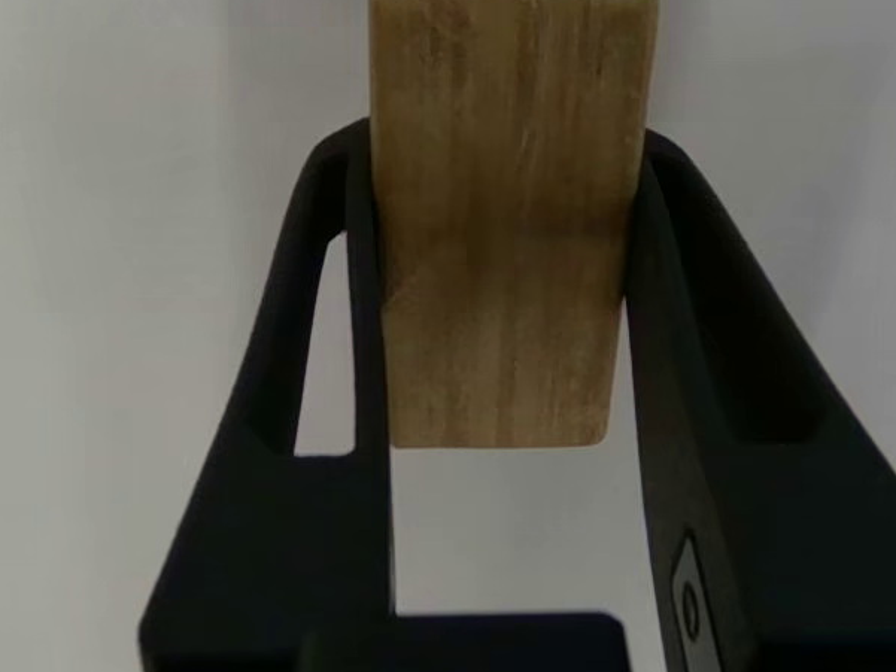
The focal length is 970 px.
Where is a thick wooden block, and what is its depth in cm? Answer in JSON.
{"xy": [515, 8], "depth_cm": 9.3}
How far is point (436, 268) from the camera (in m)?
0.107
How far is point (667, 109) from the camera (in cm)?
15.9
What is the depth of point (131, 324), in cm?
17.2
